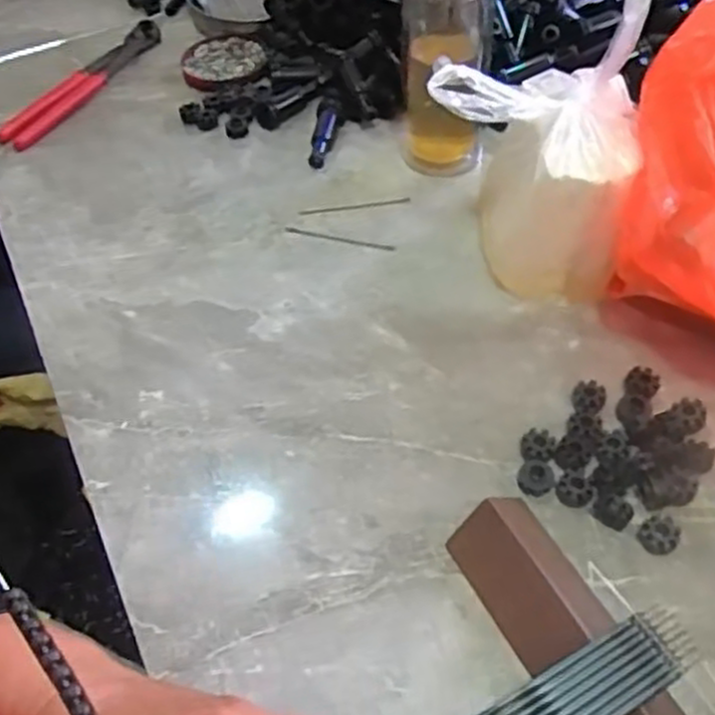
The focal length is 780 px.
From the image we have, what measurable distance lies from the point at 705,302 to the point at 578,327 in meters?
0.10

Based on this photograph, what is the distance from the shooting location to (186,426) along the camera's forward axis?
477 millimetres

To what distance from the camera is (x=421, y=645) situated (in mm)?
381

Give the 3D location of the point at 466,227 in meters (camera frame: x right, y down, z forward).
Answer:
(0.081, -0.096, 0.576)

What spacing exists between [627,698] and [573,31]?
20.93 inches

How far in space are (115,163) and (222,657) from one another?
0.44 m

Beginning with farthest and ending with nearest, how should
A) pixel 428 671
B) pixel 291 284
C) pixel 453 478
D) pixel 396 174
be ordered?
pixel 396 174 > pixel 291 284 > pixel 453 478 > pixel 428 671

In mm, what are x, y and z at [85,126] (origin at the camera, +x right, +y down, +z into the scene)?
(-244, -207, 695)

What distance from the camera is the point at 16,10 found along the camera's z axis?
0.85 metres

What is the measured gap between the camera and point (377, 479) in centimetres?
44.2

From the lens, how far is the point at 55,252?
0.59 meters

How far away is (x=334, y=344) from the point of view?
0.51 metres

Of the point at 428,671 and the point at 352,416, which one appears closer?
the point at 428,671

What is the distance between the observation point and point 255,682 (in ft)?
1.23

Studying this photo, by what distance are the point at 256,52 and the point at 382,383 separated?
41.0 cm

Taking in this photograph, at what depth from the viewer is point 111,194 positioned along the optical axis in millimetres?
628

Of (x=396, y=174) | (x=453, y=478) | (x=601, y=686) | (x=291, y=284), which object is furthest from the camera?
(x=396, y=174)

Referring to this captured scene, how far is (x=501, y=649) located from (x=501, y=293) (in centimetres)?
24.0

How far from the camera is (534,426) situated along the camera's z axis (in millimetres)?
445

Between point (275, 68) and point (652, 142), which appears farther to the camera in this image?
point (275, 68)

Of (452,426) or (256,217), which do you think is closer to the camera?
(452,426)

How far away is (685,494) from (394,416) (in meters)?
0.17

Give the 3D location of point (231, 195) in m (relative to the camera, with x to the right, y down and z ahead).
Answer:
(-0.101, -0.129, 0.620)
